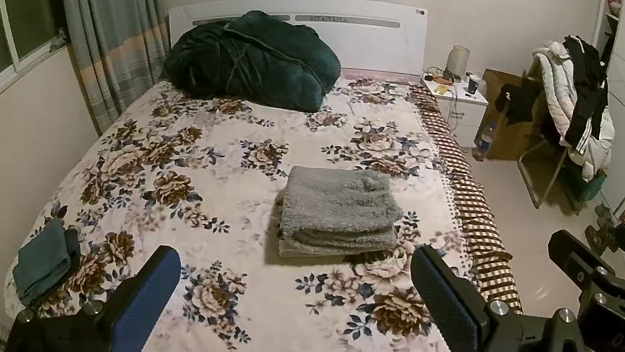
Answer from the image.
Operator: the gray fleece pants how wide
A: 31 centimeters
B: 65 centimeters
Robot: A
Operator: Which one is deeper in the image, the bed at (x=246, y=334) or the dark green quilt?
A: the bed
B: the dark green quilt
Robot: B
